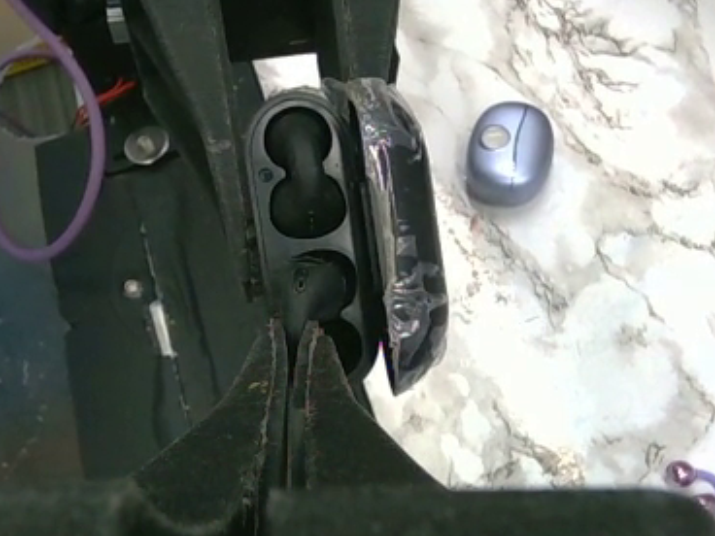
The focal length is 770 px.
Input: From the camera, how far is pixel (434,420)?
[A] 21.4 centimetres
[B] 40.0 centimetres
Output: [B]
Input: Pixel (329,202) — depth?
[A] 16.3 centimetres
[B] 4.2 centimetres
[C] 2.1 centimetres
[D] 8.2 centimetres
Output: [A]
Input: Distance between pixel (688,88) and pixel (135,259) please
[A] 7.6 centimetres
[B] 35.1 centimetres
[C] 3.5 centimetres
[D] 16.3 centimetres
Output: [B]
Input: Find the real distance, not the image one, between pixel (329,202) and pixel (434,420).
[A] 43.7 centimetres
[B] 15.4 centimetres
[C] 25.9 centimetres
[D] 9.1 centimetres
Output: [C]
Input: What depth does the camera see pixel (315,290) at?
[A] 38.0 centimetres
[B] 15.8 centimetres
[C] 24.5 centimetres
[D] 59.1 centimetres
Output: [B]
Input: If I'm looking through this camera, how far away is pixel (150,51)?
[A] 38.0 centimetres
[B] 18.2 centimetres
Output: [B]
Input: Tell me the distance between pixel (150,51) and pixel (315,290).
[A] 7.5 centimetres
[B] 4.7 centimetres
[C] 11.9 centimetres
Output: [A]
